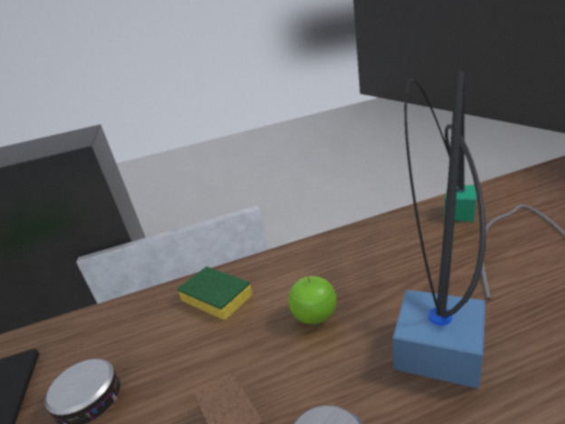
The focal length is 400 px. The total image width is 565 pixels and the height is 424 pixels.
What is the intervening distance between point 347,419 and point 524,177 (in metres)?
0.771

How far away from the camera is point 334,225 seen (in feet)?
8.571

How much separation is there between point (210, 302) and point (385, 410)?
0.305 meters

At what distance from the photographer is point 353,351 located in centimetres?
52.8

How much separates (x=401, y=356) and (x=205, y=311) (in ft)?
1.056

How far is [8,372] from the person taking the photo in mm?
589

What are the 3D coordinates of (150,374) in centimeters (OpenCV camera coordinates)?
(-18.4, 22.7, 55.4)

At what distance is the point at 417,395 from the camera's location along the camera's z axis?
0.454 meters

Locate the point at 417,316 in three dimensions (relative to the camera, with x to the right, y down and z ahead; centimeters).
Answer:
(16.6, 13.0, 48.6)

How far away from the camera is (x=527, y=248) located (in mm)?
654

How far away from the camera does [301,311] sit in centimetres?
55.6

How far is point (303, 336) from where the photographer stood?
0.567 metres

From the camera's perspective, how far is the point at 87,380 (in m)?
0.517

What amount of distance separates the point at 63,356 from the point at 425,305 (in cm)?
54.4

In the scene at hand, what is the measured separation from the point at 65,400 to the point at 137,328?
16.2cm

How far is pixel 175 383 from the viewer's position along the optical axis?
1.746 ft

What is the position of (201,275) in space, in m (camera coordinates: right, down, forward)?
(-0.141, 0.112, 0.699)
